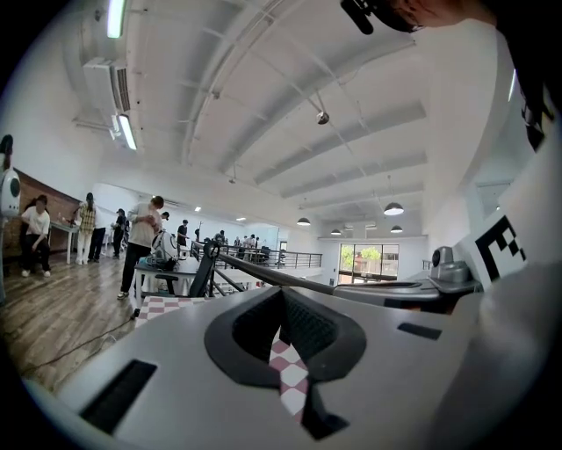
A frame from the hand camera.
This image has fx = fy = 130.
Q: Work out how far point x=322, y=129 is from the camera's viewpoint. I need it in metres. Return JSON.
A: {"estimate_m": 2.572}
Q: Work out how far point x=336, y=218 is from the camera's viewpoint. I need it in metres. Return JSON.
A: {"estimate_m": 6.275}
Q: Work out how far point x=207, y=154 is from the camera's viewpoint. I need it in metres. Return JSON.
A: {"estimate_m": 3.445}
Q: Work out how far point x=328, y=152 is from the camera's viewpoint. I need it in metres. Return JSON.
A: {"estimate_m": 3.164}
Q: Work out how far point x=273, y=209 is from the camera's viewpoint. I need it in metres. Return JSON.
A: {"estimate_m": 5.720}
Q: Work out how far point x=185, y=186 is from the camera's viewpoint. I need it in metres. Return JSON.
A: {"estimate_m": 3.646}
